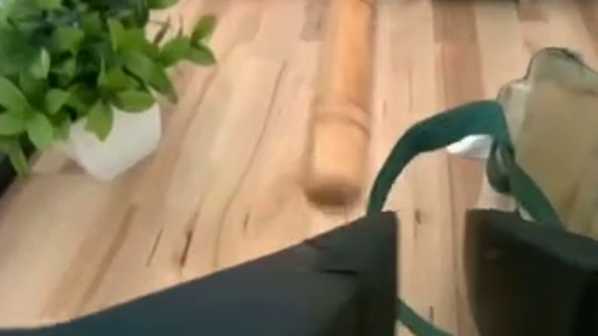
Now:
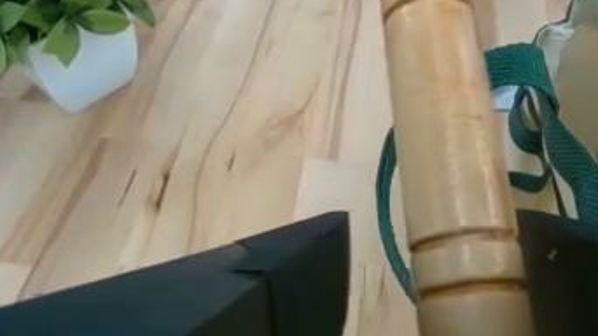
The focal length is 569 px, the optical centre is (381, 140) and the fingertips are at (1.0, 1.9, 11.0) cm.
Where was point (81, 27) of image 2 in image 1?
[114, 106]
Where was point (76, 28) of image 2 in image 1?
[110, 108]
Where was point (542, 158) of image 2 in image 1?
[513, 196]
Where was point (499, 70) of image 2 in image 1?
[461, 124]
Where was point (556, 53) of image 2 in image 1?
[520, 106]
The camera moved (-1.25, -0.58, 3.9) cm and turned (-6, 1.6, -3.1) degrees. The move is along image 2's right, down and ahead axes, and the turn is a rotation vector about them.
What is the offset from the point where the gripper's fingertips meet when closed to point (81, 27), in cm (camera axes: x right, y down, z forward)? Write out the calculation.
Match in image 1: (114, 106)
Lens distortion: small
With the camera's turn undone = (114, 106) rotated by (6, -1.6, 3.1) degrees = (95, 29)
Disparity in x = 95 − 81 = 14 px
Pixels from centre = 95 − 381 = -286 px
Depth = (focal length × move right − pixels from centre × move ahead) ÷ disparity = (569 × (-1.25) − (-286) × 3.9) ÷ 14 = (-711.25 − (-1115.4)) ÷ 14 = 404.15 ÷ 14 = 28.9 cm
Right of the camera ≈ -15.4 cm
Down from the camera ≈ -5.8 cm
Offset = (right, down, depth) − fingertips = (-15.4, -5.8, 28.9) − (1.0, 1.9, 11.0) = (-16.4, -7.7, 17.9) cm
Between the fingers? no
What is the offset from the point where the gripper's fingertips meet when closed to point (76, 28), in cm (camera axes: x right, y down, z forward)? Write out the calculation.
Match in image 1: (110, 108)
Lens distortion: small
With the camera's turn undone = (110, 108) rotated by (6, -1.6, 3.1) degrees = (90, 31)
Disparity in x = 90 − 76 = 14 px
Pixels from centre = 90 − 381 = -291 px
Depth = (focal length × move right − pixels from centre × move ahead) ÷ disparity = (569 × (-1.25) − (-291) × 3.9) ÷ 14 = (-711.25 − (-1134.9)) ÷ 14 = 423.65 ÷ 14 = 30.3 cm
Right of the camera ≈ -16.4 cm
Down from the camera ≈ -6.0 cm
Offset = (right, down, depth) − fingertips = (-16.4, -6.0, 30.3) − (1.0, 1.9, 11.0) = (-17.4, -7.9, 19.3) cm
Between the fingers? no
